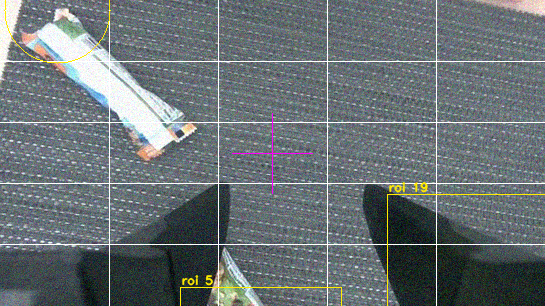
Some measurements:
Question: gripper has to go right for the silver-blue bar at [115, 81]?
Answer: no

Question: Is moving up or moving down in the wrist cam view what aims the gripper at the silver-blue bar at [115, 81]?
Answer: up

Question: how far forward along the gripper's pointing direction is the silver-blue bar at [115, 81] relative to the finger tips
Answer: 0.088 metres

